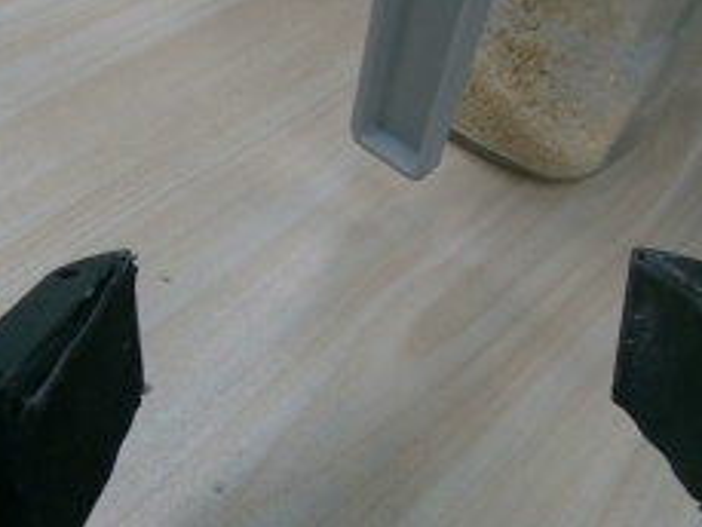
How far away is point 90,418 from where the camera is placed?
3.13 inches

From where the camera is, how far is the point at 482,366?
0.493 feet

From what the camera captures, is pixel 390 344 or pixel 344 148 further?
pixel 344 148

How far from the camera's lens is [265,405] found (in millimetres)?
140

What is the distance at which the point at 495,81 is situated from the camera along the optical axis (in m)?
0.16

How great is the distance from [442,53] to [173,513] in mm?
101

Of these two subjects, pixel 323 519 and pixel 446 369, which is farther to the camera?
pixel 446 369

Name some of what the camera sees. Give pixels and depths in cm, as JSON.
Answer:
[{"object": "jar", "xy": [571, 72], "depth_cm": 15.3}]

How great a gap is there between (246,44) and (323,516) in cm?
14.1

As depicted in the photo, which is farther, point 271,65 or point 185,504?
point 271,65

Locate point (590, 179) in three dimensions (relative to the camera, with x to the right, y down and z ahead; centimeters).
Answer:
(6.6, -2.3, 18.5)

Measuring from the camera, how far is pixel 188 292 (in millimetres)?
153

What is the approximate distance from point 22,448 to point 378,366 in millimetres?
92

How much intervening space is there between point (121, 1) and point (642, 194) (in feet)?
0.56

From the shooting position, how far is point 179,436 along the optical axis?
0.14 meters

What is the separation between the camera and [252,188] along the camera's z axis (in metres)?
0.17

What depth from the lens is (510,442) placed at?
14.1 cm

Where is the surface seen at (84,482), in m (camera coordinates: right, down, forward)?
(-0.032, 0.026, 0.078)
